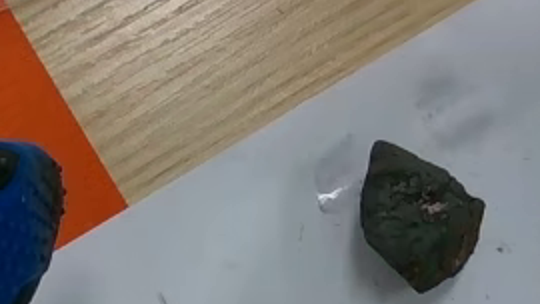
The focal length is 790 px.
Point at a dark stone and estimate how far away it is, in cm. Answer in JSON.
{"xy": [421, 213], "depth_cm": 14.1}
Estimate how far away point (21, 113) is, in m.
0.152
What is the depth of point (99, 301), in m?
0.148
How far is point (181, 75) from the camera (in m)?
0.158
